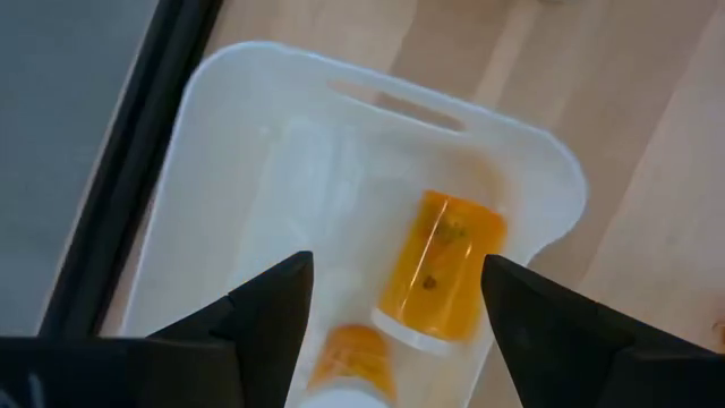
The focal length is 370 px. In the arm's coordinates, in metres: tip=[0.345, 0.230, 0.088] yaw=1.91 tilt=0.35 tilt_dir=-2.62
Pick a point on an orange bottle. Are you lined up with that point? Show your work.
Orange bottle: at (426, 313)
Going straight down, the gripper lands at: (396, 242)
Offset right in the picture ≈ 0.015 m
Offset up in the picture ≈ -0.035 m
Picture right, in the arm's axes = (cos(yaw), sin(yaw)) = (cos(1.91), sin(1.91)) = (-0.333, 0.943)
Picture up, in the arm's axes = (-sin(yaw), cos(yaw)) = (-0.943, -0.333)
Move = offset right · picture right + offset up · picture up = 0.015 · (-0.333, 0.943) + (-0.035) · (-0.943, -0.333) = (0.028, 0.026) m
Target = tip + move = (0.345, 0.230) + (0.028, 0.026) = (0.373, 0.256) m
Length of the move = √(0.028² + 0.026²) = 0.038 m
Lined up (within 0.02 m)? 0.038 ≥ 0.02, so no
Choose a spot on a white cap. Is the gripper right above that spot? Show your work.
White cap: at (419, 340)
Going straight down, the gripper lands at: (396, 242)
Offset right in the picture ≈ 0.012 m
Offset up in the picture ≈ -0.052 m
Picture right, in the arm's axes = (cos(yaw), sin(yaw)) = (cos(1.91), sin(1.91)) = (-0.333, 0.943)
Picture up, in the arm's axes = (-sin(yaw), cos(yaw)) = (-0.943, -0.333)
Move = offset right · picture right + offset up · picture up = 0.012 · (-0.333, 0.943) + (-0.052) · (-0.943, -0.333) = (0.045, 0.029) m
Target = tip + move = (0.345, 0.230) + (0.045, 0.029) = (0.390, 0.259) m
Length of the move = √(0.045² + 0.029²) = 0.054 m
Lined up (within 0.02 m)? 0.054 ≥ 0.02, so no
